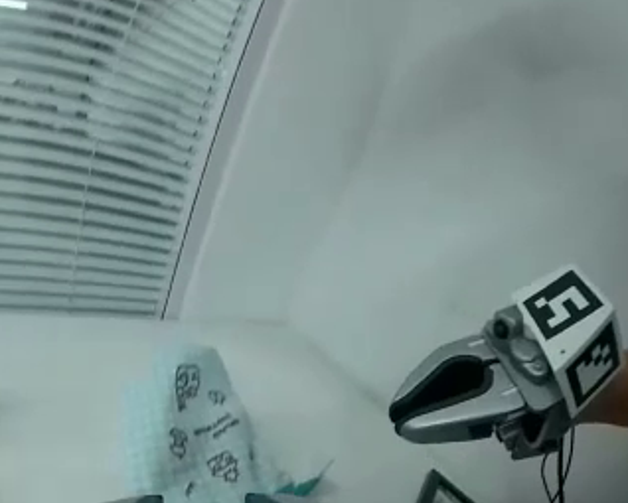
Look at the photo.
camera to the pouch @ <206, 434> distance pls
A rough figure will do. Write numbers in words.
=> Twenty-two centimetres
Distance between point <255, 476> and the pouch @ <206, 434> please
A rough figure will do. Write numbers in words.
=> Six centimetres
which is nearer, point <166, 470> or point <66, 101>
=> Point <166, 470>
